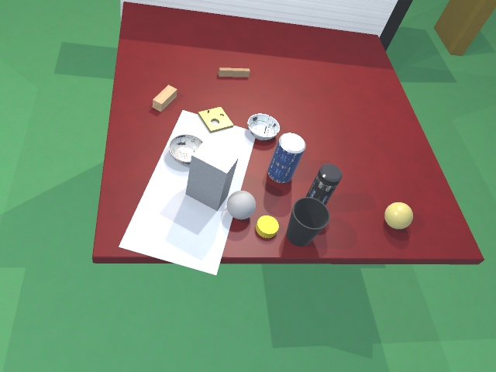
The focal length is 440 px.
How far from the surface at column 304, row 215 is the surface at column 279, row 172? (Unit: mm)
Around 132 mm.

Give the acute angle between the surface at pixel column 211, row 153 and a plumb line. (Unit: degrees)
Around 90 degrees.

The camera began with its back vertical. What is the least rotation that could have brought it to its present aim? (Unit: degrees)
Around 50 degrees.

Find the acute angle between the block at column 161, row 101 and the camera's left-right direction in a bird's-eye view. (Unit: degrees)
Around 64 degrees.

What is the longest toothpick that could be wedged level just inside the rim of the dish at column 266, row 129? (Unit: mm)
Around 85 mm.

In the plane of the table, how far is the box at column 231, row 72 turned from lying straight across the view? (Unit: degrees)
Around 12 degrees.

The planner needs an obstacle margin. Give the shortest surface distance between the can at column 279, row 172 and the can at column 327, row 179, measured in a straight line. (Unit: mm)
Around 61 mm.

